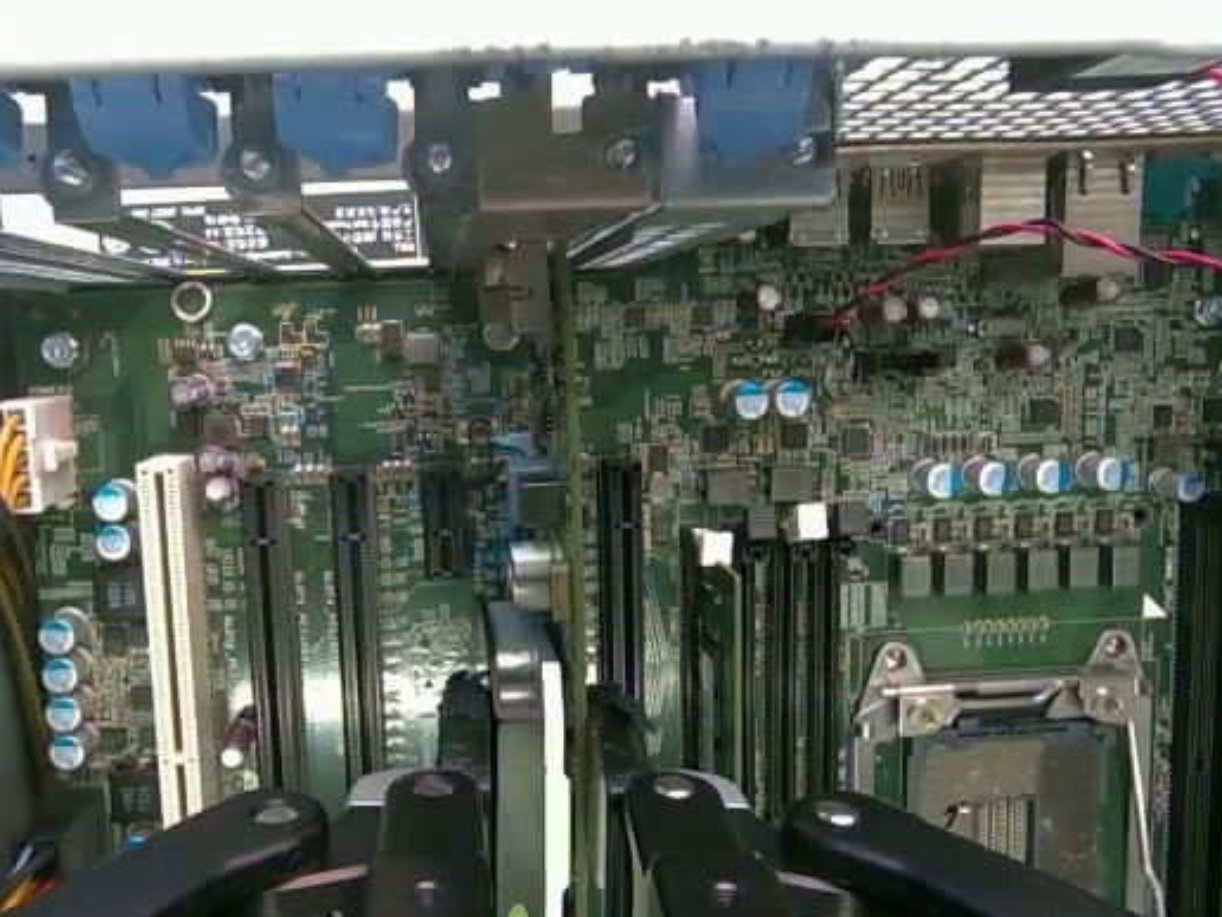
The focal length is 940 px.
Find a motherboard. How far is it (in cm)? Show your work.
Pixel: (877, 539)
Endpoints: (78, 485), (1219, 570)
Size in pixels = √((1219 − 78)² + (570 − 485)²) = 1144 px
Actual size ≈ 27.4 cm
Depth = focal length × actual size / size in pixels = 940 × 27.4 / 1144 = 22.5 cm
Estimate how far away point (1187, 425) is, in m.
0.22
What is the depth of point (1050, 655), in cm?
22.7
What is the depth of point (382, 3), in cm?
6.3
